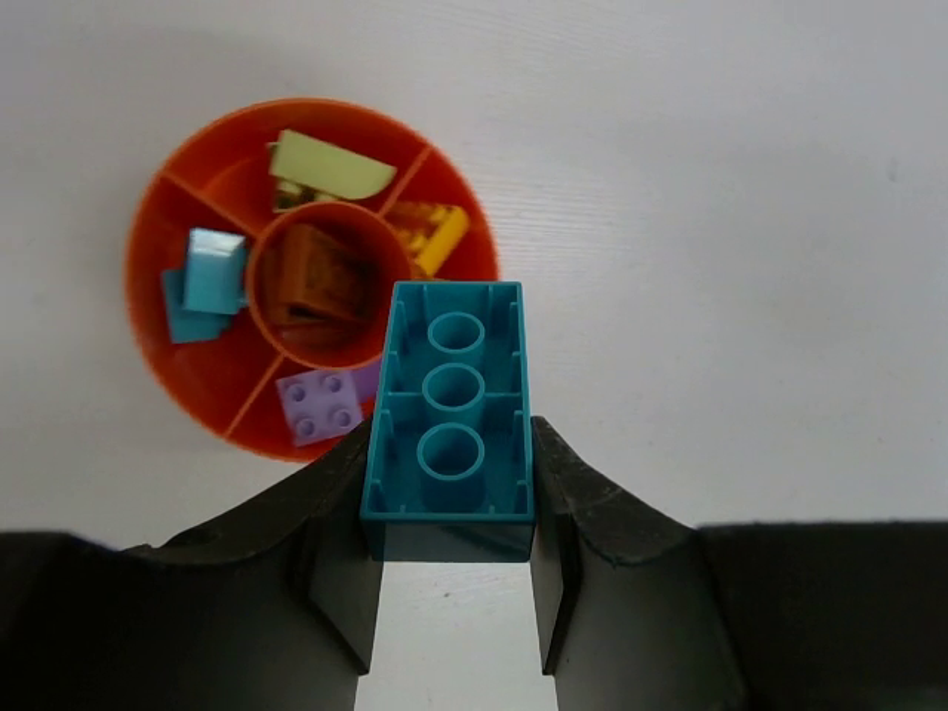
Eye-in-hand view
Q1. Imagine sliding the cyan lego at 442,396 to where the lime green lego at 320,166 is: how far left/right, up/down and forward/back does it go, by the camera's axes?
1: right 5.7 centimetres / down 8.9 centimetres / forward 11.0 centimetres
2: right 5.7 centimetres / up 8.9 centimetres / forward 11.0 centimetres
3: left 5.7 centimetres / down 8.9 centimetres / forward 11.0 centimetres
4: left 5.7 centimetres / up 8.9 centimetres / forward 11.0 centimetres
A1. 4

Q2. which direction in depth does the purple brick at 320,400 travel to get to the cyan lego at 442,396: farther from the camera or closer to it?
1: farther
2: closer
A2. 2

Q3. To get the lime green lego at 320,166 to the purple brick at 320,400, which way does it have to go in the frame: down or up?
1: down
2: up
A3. 1

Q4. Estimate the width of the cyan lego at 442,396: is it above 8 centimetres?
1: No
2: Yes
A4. 1

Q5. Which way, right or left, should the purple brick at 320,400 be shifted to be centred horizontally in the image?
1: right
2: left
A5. 1

